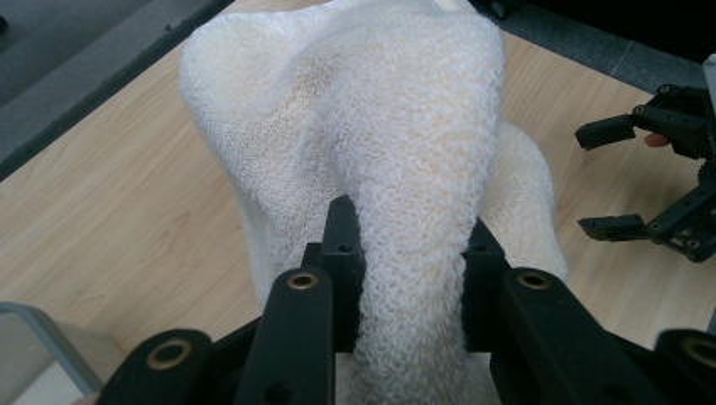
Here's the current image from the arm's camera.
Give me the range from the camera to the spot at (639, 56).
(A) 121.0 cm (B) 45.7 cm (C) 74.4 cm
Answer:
(A)
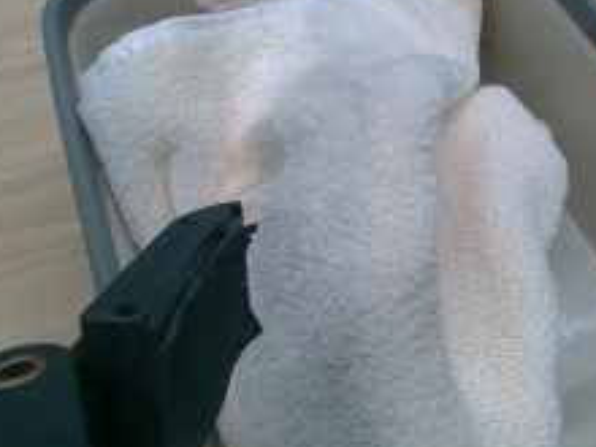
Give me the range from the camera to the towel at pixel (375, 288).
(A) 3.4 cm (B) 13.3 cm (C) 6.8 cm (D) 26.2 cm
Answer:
(B)
